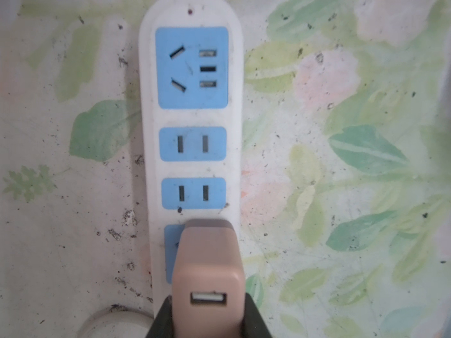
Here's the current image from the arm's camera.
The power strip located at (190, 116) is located 8.4 cm from the end effector's fingertips.
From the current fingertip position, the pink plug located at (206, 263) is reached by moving 0.0 cm to the right, 3.0 cm up and 0.4 cm back.
